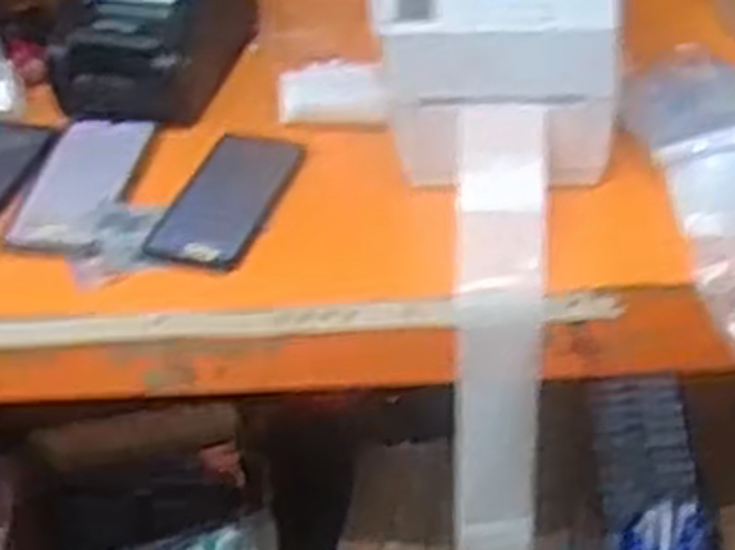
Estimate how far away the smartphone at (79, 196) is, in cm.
100.1
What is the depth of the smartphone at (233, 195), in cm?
98.4
